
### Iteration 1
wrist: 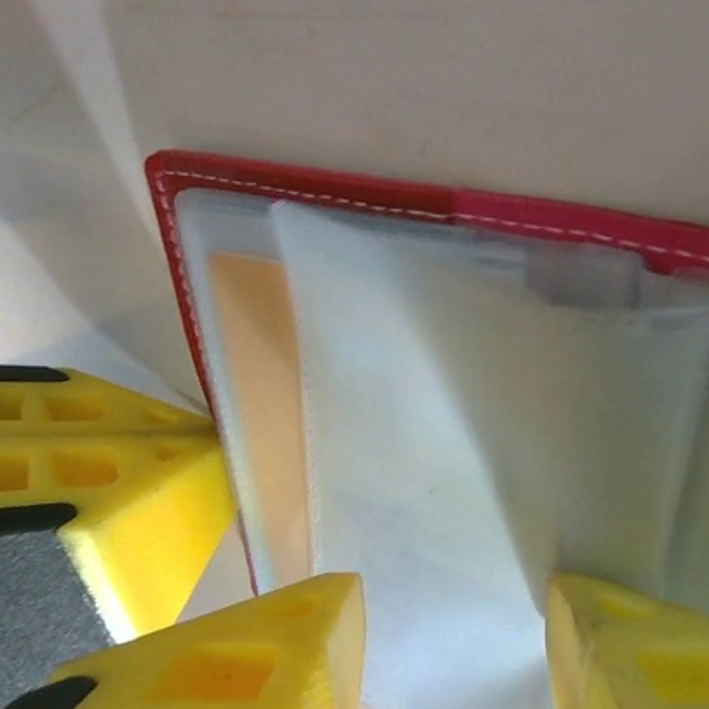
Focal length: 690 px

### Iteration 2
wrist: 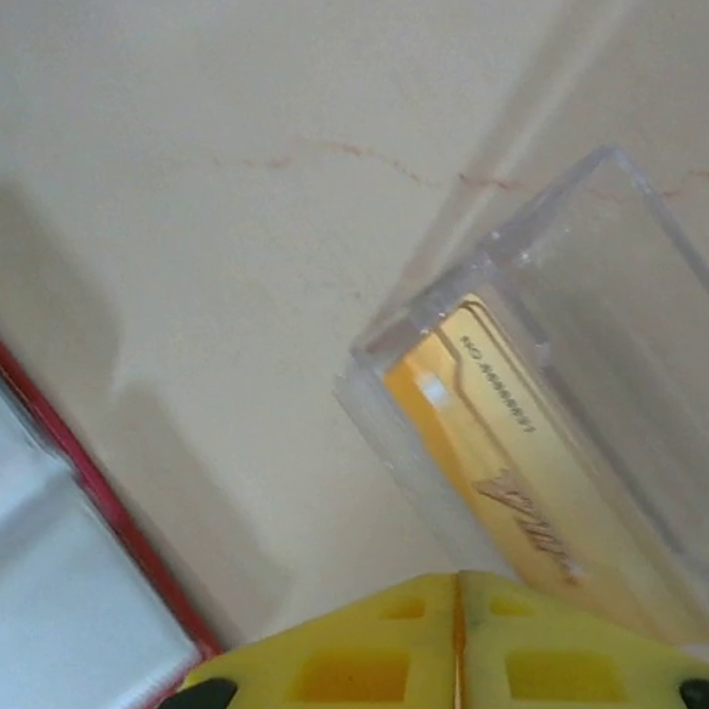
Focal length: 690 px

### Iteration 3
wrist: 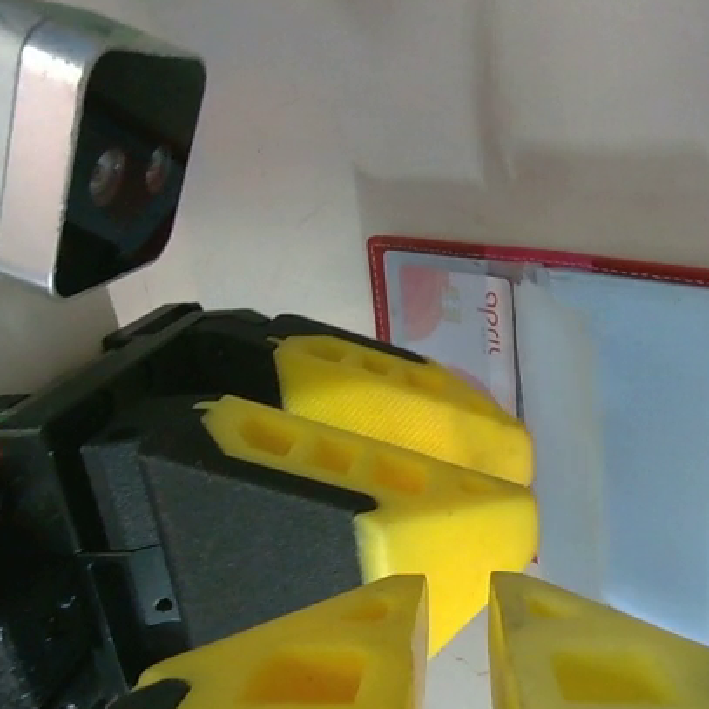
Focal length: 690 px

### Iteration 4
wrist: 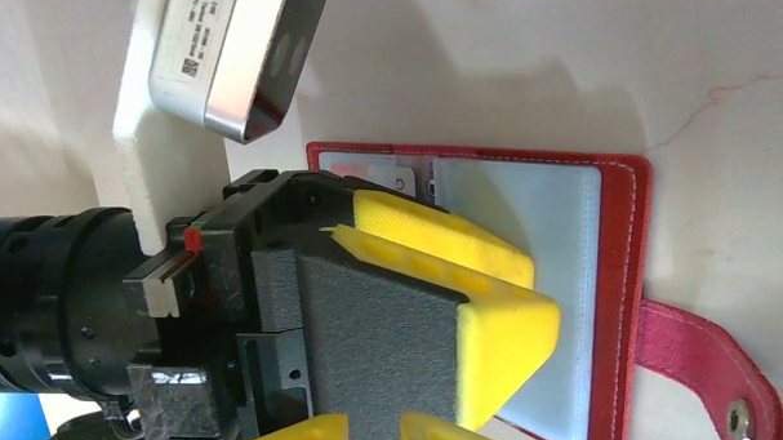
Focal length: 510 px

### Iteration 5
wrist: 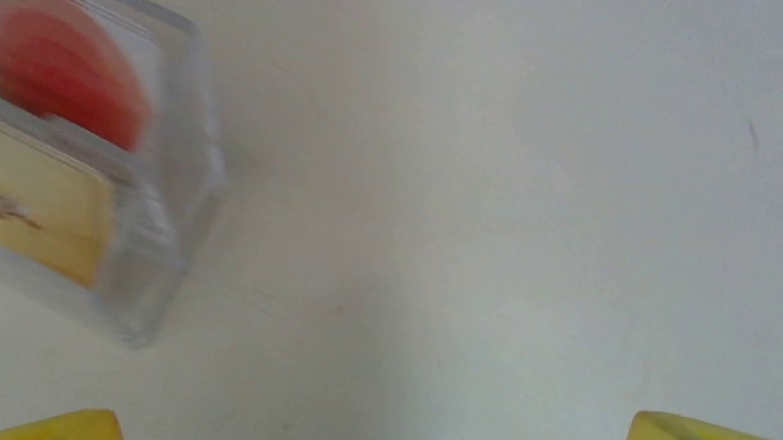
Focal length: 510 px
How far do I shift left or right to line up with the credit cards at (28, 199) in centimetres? Left: 9.2 centimetres
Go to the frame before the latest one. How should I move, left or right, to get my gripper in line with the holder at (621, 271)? Right
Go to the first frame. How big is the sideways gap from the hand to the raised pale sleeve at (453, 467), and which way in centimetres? Left: 0.1 centimetres
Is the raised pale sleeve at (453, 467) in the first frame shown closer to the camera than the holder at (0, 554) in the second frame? Yes
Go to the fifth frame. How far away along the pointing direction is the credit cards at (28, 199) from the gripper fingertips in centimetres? 5.6 centimetres
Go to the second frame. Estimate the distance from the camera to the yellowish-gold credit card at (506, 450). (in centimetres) 14.9 centimetres
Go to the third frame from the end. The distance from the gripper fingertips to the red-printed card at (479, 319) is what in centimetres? 12.2 centimetres
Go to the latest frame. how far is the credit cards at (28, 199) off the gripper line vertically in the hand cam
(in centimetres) Up: 2.6 centimetres
